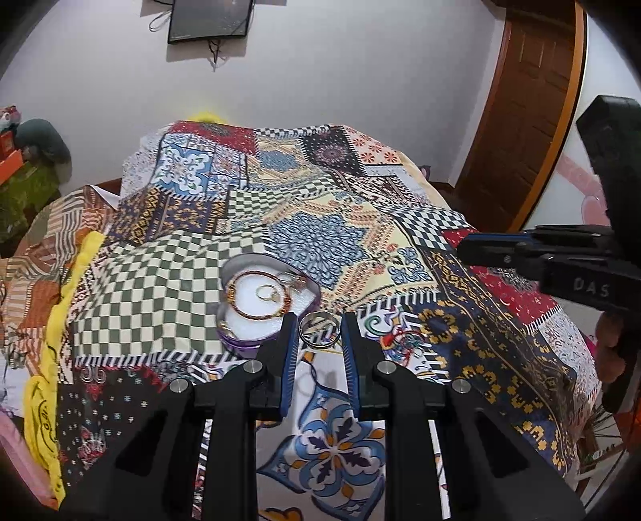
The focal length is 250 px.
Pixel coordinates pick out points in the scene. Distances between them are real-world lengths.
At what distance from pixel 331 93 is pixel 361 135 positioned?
2.426 ft

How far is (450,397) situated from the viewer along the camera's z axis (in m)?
0.061

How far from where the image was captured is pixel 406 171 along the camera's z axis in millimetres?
644

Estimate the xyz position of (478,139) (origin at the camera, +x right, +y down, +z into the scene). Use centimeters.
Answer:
(133.3, -101.3, 160.2)

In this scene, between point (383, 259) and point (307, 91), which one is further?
point (307, 91)

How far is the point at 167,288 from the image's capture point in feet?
0.718

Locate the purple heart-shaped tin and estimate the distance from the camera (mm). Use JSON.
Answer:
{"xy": [267, 299], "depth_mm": 221}

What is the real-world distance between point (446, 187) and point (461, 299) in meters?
2.211

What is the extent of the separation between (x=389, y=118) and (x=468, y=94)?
2.761ft

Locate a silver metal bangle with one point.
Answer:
(319, 328)

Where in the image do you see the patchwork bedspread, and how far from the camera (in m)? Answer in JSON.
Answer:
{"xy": [321, 245], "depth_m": 0.300}

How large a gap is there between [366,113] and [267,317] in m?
1.533

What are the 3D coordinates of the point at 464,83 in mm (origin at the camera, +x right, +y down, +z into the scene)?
(1120, -1375, 1318)

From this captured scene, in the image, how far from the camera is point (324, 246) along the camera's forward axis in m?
0.300

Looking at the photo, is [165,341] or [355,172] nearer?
[165,341]

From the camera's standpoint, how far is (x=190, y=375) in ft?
0.546

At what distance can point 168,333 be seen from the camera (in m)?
0.188

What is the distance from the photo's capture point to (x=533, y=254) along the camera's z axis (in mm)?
102

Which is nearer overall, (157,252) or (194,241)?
(157,252)

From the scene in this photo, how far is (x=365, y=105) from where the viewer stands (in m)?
1.306
